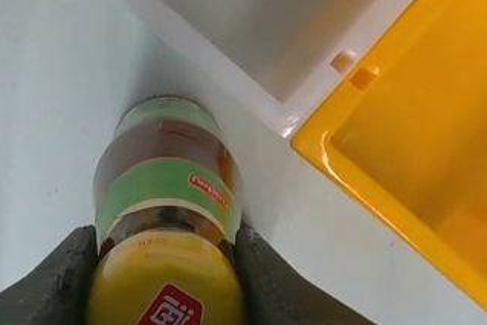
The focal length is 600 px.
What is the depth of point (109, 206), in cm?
15.7
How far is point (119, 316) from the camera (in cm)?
11.5
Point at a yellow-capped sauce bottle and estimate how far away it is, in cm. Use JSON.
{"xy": [165, 313], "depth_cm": 11.4}
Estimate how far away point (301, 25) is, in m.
0.284
